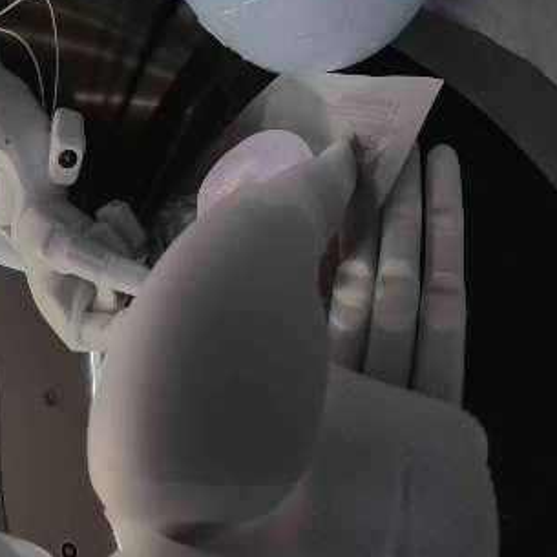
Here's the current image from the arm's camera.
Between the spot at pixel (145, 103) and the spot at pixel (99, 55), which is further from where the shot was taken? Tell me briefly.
The spot at pixel (145, 103) sits farther back.
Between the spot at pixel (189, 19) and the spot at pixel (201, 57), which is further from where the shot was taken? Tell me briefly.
The spot at pixel (201, 57) sits farther back.
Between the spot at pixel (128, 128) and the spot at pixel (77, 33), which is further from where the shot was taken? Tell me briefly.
The spot at pixel (128, 128) sits farther back.
